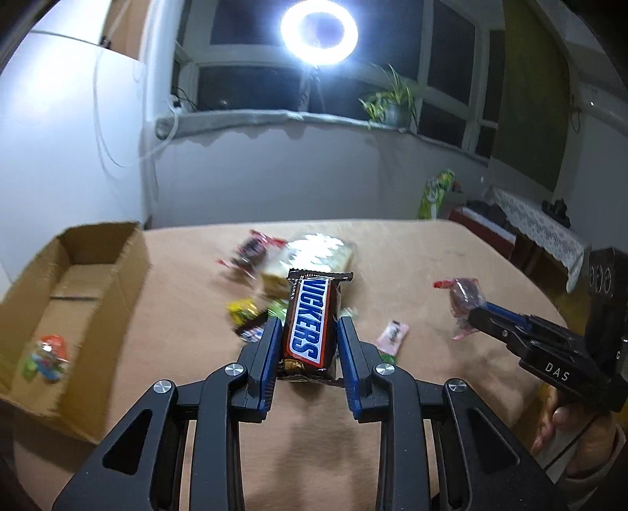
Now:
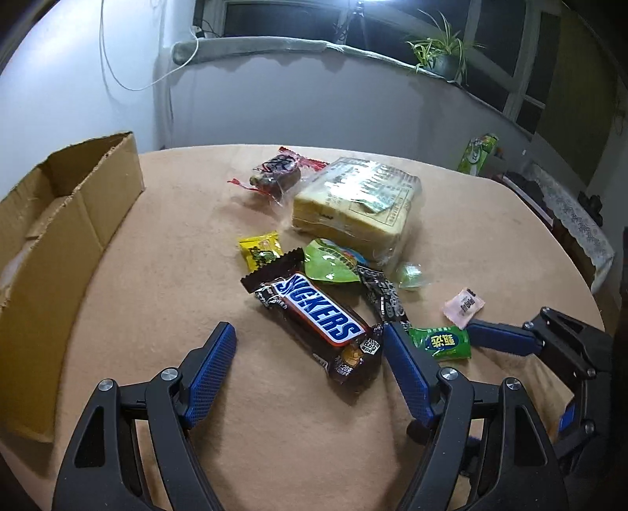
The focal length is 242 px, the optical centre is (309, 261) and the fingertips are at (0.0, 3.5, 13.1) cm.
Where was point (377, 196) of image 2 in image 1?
[320, 266]
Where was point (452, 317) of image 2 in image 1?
[384, 348]
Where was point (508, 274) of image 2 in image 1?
[442, 304]
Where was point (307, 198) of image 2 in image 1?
[270, 274]
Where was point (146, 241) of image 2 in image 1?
[159, 306]
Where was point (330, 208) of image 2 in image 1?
[285, 279]
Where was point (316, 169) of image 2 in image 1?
[278, 246]
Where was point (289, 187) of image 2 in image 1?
[258, 264]
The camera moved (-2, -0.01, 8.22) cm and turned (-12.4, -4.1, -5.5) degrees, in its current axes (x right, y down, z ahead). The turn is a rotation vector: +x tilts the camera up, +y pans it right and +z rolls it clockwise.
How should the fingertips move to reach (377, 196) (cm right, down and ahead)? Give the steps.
Same point in image 1: (320, 266)
Lens distortion: too large to triangulate
Depth by eye ≈ 17.9 cm
Right of the camera ≈ 5.3 cm
Down from the camera ≈ -5.1 cm
From the fingertips = (right, down, depth) − fingertips = (5.3, -5.1, 17.9) − (0.0, 3.5, 13.1) = (5.3, -8.6, 4.8) cm
Is that point where the fingertips would close? no
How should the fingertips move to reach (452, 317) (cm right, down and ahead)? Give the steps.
Same point in image 1: (384, 348)
Lens distortion: too large to triangulate
Depth by eye ≈ 14.4 cm
Right of the camera ≈ 9.9 cm
Down from the camera ≈ 3.8 cm
From the fingertips = (right, down, depth) − fingertips = (9.9, 3.8, 14.4) − (0.0, 3.5, 13.1) = (9.9, 0.3, 1.3) cm
Is that point where the fingertips would close? no
